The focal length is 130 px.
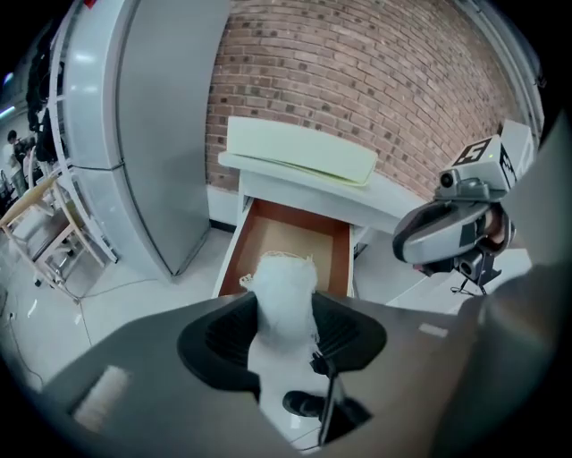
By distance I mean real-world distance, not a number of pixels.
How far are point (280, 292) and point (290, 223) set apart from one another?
37.6 cm

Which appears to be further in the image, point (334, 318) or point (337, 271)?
point (337, 271)

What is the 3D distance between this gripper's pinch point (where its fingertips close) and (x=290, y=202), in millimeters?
209

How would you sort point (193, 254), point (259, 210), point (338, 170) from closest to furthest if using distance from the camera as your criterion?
point (338, 170) < point (259, 210) < point (193, 254)

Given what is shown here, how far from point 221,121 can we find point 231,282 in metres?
0.83

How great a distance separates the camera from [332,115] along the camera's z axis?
55.1 cm

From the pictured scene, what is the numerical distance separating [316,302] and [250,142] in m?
0.22

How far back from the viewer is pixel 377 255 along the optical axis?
33.60 inches

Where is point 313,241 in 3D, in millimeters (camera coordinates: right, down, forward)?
(105, 51, 439)

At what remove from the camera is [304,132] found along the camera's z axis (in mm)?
175

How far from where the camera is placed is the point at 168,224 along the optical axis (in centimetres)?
53.9

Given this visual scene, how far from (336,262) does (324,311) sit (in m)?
0.34

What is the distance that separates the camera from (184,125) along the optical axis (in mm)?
432

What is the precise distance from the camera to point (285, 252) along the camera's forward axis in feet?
1.31

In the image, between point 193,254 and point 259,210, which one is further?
point 193,254

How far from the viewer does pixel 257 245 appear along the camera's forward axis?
390mm

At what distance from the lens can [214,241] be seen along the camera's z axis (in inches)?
37.61

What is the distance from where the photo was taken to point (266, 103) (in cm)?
54.6

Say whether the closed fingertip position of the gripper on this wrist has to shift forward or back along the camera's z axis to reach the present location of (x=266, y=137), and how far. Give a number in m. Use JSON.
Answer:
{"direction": "forward", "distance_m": 0.073}

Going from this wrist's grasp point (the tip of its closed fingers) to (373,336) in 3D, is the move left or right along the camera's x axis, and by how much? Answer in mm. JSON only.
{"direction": "right", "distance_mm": 27}

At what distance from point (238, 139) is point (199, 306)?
22.3cm

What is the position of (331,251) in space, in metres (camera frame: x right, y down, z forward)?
(0.166, 0.084, 0.432)

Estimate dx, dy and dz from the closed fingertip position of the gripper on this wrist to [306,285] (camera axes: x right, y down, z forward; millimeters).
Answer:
(8, -14, -25)

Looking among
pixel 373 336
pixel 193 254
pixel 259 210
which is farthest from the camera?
pixel 193 254

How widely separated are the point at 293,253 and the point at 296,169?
0.27 m

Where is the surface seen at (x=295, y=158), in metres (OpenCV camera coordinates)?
(0.022, -0.108, 0.199)

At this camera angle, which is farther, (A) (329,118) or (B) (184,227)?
(B) (184,227)
